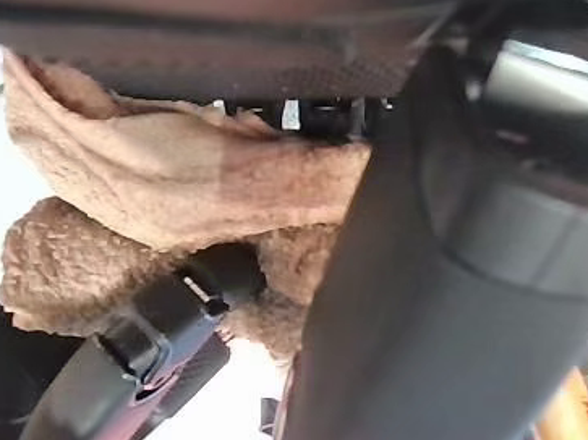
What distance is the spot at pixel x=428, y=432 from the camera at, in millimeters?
Roughly 72 millimeters from the viewpoint.
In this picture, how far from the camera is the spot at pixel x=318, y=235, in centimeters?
The depth is 14.2 centimeters.
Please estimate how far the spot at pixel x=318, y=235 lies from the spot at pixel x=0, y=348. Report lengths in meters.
Looks like 0.153 meters.
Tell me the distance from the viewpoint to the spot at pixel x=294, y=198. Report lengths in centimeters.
It's roughly 13.2 centimeters from the lens.
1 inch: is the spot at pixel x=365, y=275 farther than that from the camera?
yes
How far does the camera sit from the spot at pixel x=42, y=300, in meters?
It's roughly 0.171 meters from the lens.
